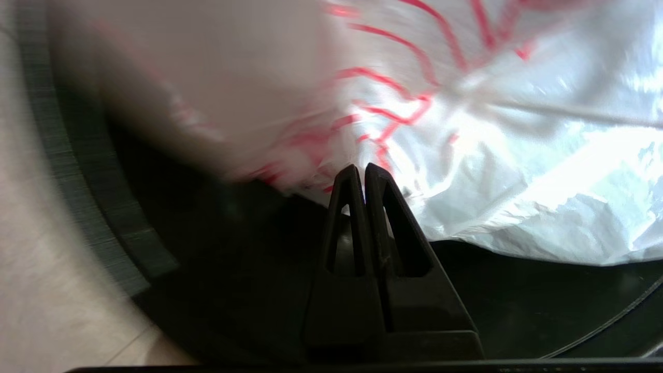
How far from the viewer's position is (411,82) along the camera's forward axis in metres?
0.14
